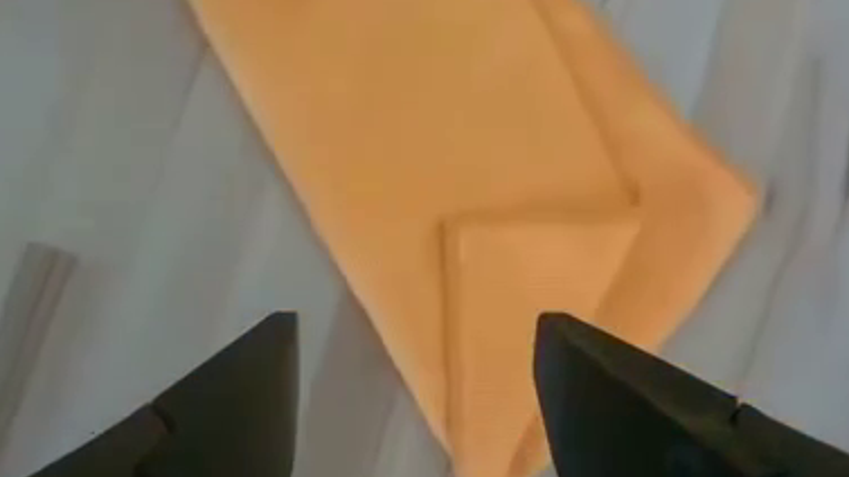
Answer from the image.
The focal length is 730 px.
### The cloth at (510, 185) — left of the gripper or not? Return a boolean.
false

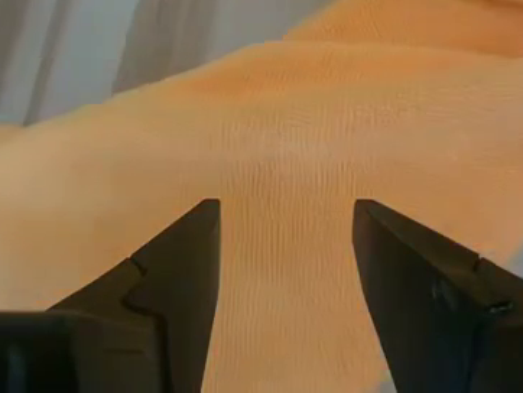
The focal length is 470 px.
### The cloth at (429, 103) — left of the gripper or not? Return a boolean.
false

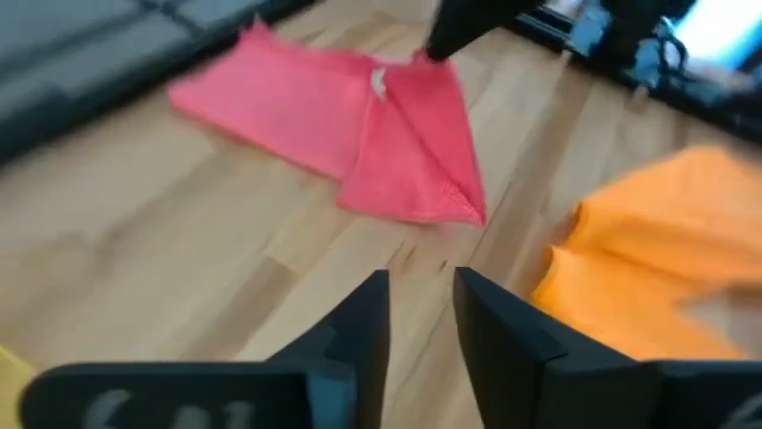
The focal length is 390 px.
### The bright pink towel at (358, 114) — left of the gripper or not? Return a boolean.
true

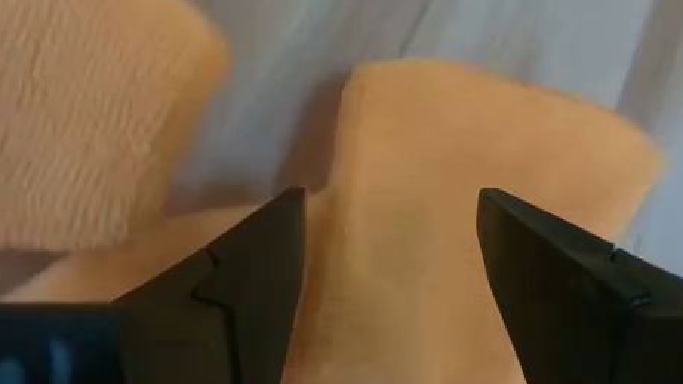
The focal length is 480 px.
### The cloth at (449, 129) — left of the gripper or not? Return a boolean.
false

